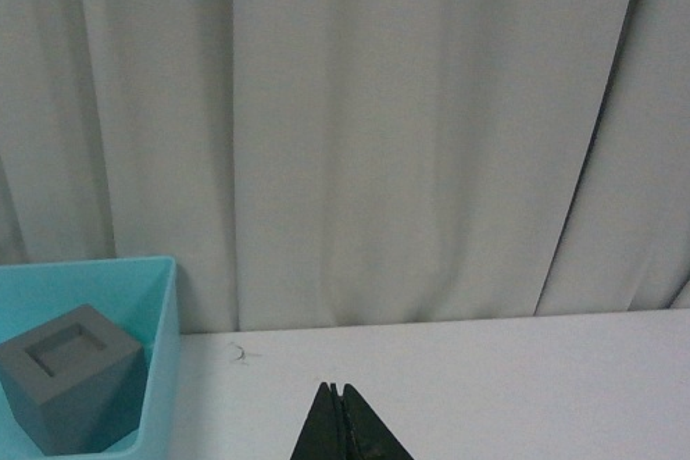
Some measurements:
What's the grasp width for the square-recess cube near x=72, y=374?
The square-recess cube near x=72, y=374: about 12 centimetres.
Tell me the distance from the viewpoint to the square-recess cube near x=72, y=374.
About 42 centimetres from the camera.
